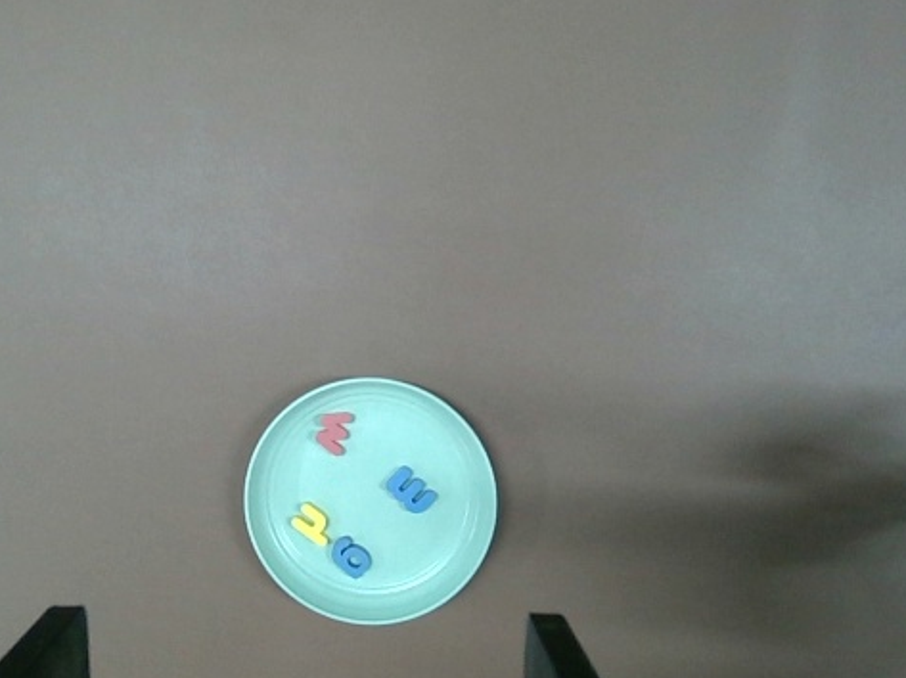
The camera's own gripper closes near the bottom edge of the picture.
Laterally, the blue plate at pixel (370, 485) lies away from the gripper tips by 0.021 meters to the right.
The distance from the camera to the blue plate at pixel (370, 485) is 0.604 meters.
